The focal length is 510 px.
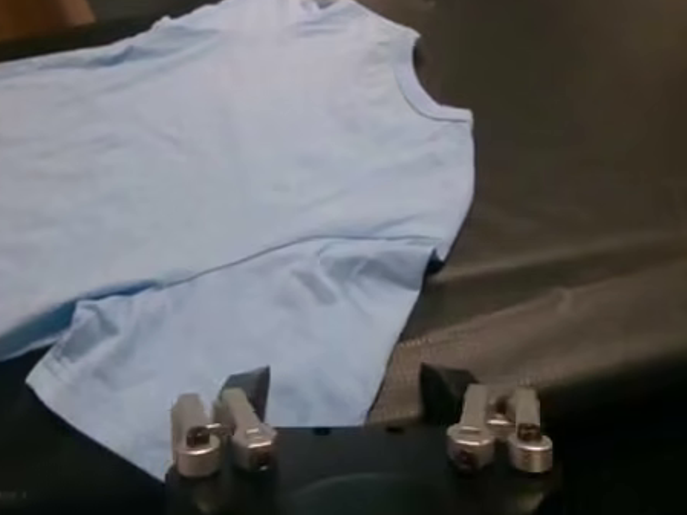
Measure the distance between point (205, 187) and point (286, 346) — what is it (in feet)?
0.477

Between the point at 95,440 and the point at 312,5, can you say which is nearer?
the point at 95,440

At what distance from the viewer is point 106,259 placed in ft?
0.970

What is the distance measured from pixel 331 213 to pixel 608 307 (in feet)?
0.514

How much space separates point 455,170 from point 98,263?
227 mm

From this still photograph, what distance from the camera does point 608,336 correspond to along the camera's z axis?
23.6cm

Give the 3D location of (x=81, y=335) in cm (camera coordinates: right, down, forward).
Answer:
(-13.5, 4.0, 25.2)

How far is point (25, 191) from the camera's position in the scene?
1.161 ft

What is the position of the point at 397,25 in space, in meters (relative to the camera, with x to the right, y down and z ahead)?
(0.050, -0.218, 0.474)

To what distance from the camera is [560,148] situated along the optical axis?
13.04 inches

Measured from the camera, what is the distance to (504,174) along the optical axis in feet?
1.051

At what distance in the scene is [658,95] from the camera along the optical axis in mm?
360

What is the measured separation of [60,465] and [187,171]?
20.4 centimetres

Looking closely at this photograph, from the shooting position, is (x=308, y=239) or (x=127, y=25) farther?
(x=127, y=25)

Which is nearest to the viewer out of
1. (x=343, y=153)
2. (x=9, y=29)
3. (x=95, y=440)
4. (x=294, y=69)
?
(x=95, y=440)

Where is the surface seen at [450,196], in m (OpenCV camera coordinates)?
(0.064, -0.037, 0.308)

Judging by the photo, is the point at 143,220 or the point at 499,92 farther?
the point at 499,92

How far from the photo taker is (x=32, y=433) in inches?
9.02

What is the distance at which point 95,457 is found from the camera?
0.218m

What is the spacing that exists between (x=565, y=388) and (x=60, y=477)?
0.738 feet

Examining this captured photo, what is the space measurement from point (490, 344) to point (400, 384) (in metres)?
0.048

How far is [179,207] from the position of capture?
1.063 feet

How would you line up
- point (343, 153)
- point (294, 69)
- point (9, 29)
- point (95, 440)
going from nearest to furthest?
point (95, 440) → point (343, 153) → point (294, 69) → point (9, 29)
